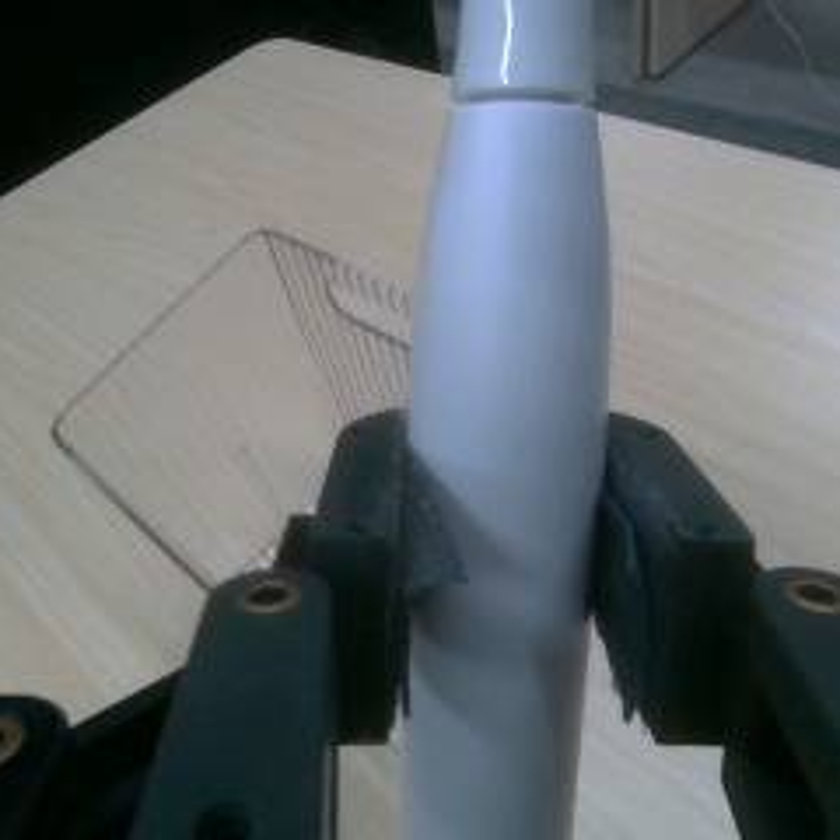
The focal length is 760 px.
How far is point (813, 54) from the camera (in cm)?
160.5
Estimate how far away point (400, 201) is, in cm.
44.3
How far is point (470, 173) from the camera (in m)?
0.083
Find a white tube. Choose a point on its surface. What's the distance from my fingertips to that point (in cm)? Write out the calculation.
Where the fingertips would meet: pixel (485, 464), depth ≈ 11.2 cm
White tube: pixel (505, 418), depth ≈ 8.4 cm
Ahead = object depth - fingertip depth = 8.4 - 11.2 = -2.8 cm
Right of the fingertips ≈ 0.0 cm
Down from the fingertips ≈ -0.7 cm
Straight-line distance = sqrt(ahead^2 + right^2 + down^2) = sqrt((-2.8)^2 + 0.0^2 + (-0.7)^2) = 2.9 cm
